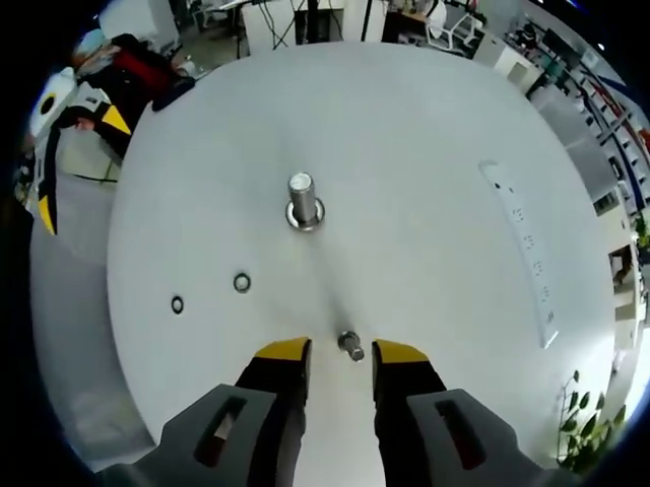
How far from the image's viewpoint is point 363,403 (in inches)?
6.29

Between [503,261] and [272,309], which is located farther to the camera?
[503,261]

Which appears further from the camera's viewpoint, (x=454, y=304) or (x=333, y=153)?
(x=333, y=153)

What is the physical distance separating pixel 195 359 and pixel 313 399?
0.400ft

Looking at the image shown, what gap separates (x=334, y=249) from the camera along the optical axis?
199 mm

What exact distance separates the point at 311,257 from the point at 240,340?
10.3 cm

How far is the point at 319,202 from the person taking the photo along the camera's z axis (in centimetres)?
19.6

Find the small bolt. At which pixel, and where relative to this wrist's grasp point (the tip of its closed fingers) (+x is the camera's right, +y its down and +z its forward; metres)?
(351, 346), offset (0.012, 0.017, 0.035)

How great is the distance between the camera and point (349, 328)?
0.591 feet

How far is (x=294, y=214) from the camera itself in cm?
18.8

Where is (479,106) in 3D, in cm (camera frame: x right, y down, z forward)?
(31.0, -29.9, 29.9)

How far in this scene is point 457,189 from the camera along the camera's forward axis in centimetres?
22.7

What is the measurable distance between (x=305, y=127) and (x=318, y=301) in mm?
210

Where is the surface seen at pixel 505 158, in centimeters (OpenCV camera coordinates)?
(29.4, -15.2, 25.6)

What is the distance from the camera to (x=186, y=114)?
25.7 cm

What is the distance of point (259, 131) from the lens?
0.24 m

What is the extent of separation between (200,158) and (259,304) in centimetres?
20.4

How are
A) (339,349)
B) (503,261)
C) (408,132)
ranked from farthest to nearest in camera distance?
1. (408,132)
2. (503,261)
3. (339,349)
